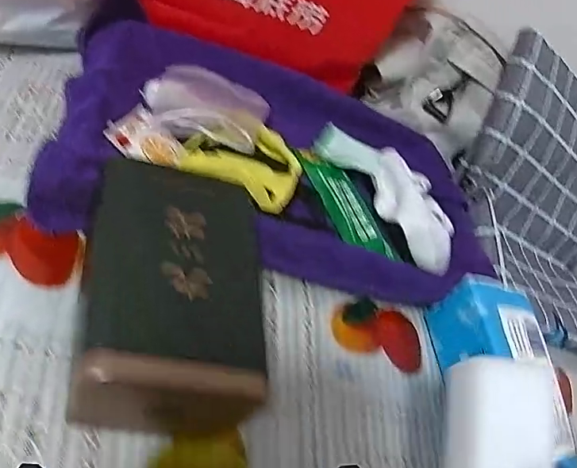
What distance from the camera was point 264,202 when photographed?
1.019 feet

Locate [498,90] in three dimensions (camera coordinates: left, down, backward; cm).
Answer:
(-22.0, -15.7, -46.2)

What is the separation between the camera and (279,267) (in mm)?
307

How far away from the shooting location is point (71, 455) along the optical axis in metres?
0.18

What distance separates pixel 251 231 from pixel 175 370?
0.292 ft

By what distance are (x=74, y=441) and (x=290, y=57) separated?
0.39 meters

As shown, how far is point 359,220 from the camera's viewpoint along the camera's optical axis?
0.40 meters

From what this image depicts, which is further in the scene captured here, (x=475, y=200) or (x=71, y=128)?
(x=475, y=200)

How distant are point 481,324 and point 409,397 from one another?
0.07 meters

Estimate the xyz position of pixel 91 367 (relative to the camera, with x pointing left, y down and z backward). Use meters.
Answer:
(0.070, 0.047, -0.159)

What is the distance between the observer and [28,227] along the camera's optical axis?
0.812 feet

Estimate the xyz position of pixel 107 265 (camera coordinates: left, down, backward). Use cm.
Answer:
(7.3, 1.1, -18.8)

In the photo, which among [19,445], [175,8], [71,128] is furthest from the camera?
[175,8]

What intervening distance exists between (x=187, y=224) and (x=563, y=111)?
467mm

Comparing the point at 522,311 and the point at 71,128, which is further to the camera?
the point at 522,311

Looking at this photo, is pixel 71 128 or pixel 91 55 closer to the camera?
pixel 71 128

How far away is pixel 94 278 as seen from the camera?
0.18 metres

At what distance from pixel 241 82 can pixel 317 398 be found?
0.918ft

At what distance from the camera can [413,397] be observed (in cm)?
31.8

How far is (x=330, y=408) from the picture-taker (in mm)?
276

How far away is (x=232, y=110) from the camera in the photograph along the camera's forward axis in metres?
0.36

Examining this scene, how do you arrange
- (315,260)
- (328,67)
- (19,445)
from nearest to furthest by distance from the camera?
1. (19,445)
2. (315,260)
3. (328,67)
